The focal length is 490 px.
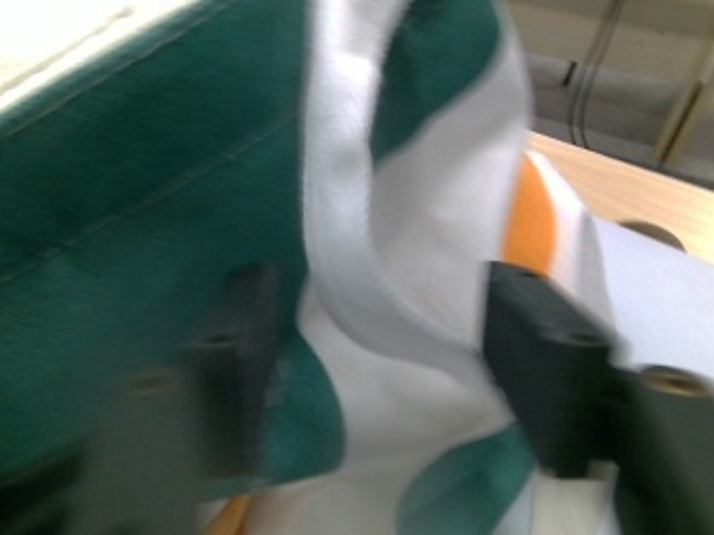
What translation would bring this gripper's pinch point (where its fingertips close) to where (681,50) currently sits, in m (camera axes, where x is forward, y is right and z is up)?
(1.095, 0.786, 0.537)

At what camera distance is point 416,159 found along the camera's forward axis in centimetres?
11.9

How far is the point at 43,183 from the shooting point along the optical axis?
0.267 ft

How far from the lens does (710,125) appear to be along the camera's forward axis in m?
1.493

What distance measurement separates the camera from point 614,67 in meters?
1.309

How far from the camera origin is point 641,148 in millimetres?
1415

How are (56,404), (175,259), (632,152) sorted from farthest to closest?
(632,152), (175,259), (56,404)

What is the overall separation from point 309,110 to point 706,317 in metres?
0.287

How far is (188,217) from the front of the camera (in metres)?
0.097

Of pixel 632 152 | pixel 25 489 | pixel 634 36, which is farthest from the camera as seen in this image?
pixel 632 152

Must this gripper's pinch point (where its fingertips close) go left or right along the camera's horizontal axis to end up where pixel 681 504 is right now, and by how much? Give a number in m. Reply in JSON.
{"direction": "right", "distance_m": 0.031}

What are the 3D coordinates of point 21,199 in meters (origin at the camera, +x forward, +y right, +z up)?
(0.081, -0.058, 0.012)

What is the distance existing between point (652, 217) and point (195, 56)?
0.365 metres

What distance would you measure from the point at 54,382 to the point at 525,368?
3.15 inches

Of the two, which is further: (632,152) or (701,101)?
(632,152)

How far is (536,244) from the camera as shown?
0.700 ft

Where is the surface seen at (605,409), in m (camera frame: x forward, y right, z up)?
(0.074, 0.037, -0.021)

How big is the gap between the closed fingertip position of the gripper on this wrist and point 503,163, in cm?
6.2

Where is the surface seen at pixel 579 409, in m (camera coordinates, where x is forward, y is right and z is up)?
(0.074, 0.033, -0.021)

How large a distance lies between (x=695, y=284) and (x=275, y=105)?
11.98 inches

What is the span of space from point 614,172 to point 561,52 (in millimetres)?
1140

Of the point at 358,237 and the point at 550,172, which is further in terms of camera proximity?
the point at 550,172

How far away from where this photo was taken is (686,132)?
130.8 cm

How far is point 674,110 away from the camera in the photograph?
4.268 ft

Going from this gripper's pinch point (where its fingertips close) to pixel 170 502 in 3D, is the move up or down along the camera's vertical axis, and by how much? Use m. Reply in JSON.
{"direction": "down", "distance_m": 0.018}

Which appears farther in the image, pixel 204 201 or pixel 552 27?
pixel 552 27

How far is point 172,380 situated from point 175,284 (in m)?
0.033
